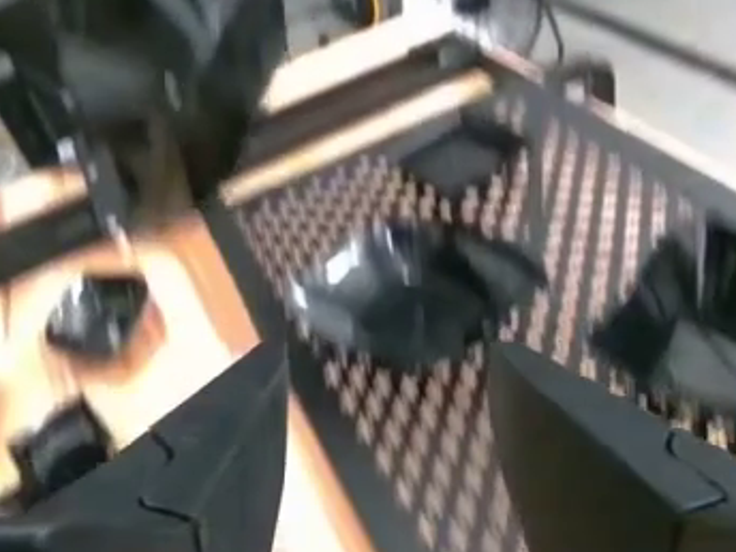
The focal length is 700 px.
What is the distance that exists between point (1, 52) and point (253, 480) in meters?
1.017

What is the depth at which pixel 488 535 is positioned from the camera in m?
0.240

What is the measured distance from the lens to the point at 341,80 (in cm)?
78.0

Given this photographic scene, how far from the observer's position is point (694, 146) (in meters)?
1.987

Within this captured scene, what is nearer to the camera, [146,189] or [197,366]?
[197,366]

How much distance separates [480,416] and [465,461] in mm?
20

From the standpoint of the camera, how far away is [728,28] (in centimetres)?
236.2

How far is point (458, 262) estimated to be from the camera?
12.07 inches

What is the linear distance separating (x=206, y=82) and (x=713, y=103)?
2180mm

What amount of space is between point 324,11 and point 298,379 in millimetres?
2967

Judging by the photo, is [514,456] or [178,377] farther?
[178,377]

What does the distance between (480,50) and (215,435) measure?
0.756 metres

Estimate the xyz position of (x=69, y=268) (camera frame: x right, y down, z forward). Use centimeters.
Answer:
(-28.1, -0.7, 63.7)

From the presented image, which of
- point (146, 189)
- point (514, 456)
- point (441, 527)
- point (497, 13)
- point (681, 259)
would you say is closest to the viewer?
point (514, 456)

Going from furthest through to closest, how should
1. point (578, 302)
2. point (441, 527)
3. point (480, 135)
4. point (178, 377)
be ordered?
1. point (178, 377)
2. point (480, 135)
3. point (578, 302)
4. point (441, 527)

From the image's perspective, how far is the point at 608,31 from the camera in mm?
2522

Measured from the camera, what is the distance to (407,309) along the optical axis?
0.299 meters

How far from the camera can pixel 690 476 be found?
0.066 m

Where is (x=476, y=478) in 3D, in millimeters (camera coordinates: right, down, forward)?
(39, 73, 256)

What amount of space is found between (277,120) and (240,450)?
2.317 feet

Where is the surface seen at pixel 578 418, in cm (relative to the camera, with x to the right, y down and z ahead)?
(2.3, 1.6, 7.8)

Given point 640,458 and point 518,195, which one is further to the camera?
point 518,195

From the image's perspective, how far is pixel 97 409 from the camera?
51.0cm
